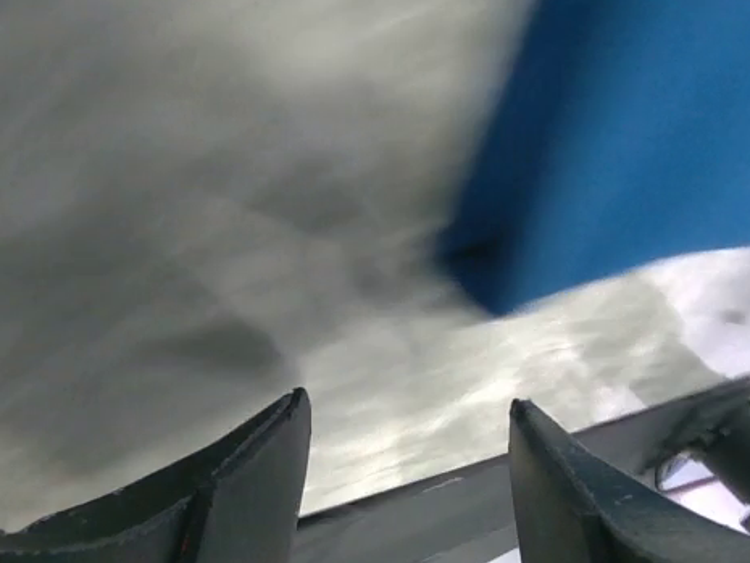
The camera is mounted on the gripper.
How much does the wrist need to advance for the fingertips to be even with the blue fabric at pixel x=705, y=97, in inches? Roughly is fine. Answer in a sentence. Projected onto the approach axis, the distance from the fingertips to the blue fabric at pixel x=705, y=97 comes to 2 in.
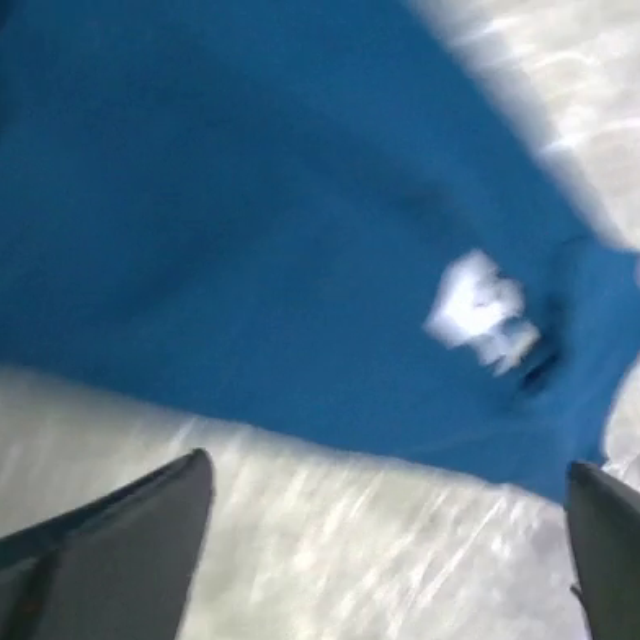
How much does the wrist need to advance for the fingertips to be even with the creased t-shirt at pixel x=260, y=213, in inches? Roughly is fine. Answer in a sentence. Projected onto the approach axis, the distance from the fingertips to the creased t-shirt at pixel x=260, y=213 comes to 6 in.
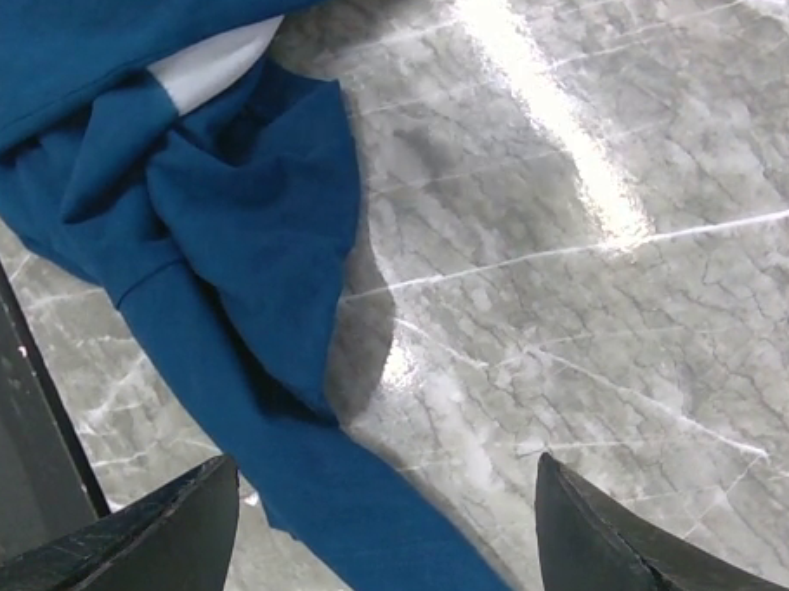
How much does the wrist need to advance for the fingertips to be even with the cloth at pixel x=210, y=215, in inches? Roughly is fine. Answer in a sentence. Projected onto the approach axis, the distance from the fingertips to the cloth at pixel x=210, y=215 comes to 6 in.
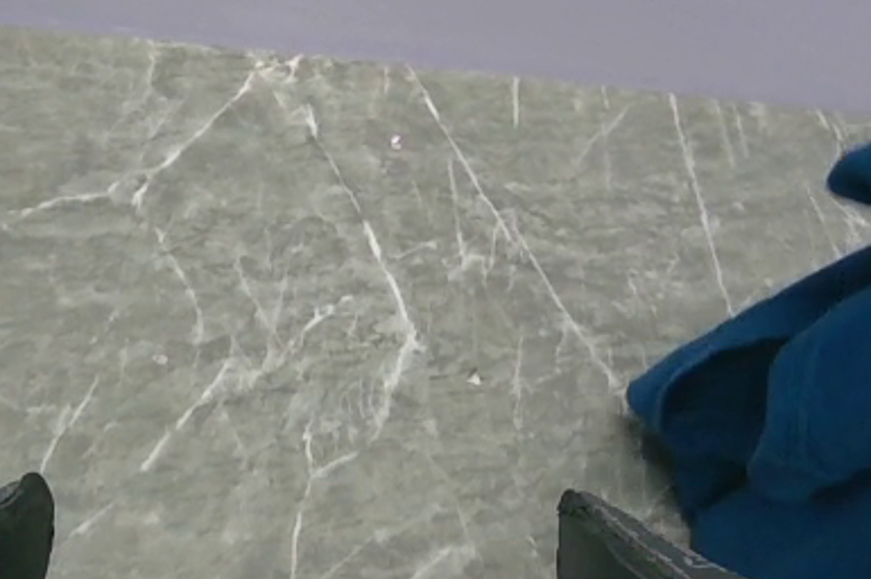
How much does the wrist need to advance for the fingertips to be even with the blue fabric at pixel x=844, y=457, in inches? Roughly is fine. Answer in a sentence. Projected onto the approach axis, the distance from the fingertips to the blue fabric at pixel x=844, y=457 comes to 6 in.
